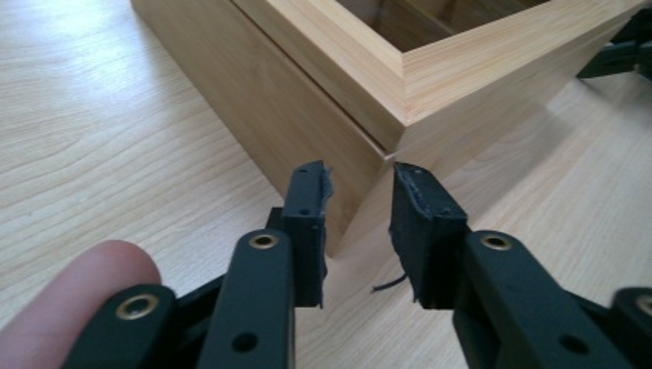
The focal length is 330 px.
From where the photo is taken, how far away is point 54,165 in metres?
0.155

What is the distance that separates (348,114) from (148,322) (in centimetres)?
7.2

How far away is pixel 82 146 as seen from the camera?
164 mm

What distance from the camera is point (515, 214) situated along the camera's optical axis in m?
0.196

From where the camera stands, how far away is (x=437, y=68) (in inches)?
3.70

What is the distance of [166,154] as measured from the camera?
17.1cm

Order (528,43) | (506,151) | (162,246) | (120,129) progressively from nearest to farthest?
(528,43) < (162,246) < (120,129) < (506,151)

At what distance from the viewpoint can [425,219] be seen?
76 mm

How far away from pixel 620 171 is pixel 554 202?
0.257ft

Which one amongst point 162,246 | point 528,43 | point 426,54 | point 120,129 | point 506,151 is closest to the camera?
point 426,54

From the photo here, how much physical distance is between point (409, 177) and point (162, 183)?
0.408ft

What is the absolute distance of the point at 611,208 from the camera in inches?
8.48

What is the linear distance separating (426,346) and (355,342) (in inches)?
1.24

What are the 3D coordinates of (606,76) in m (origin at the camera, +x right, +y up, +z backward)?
(0.269, 0.104, -0.318)

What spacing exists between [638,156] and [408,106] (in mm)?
274

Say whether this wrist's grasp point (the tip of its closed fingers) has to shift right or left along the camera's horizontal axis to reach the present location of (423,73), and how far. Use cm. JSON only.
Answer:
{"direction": "right", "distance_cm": 1.7}

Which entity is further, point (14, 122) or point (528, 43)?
point (14, 122)

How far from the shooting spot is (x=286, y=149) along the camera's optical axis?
0.455ft

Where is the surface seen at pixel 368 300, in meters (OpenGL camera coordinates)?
(0.019, -0.052, -0.149)

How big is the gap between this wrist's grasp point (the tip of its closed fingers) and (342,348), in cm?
6.4

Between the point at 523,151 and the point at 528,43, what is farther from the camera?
the point at 523,151

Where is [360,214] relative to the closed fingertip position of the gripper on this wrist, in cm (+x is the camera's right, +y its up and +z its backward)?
(0.3, -0.3, -0.5)

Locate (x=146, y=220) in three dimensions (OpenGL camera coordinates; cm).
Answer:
(-8.1, -1.6, -15.0)

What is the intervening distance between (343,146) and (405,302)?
3.53 inches

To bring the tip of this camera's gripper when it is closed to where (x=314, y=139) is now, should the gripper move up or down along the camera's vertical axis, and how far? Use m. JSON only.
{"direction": "up", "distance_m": 0.023}

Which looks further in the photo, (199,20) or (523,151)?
(523,151)

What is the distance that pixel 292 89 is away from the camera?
107mm
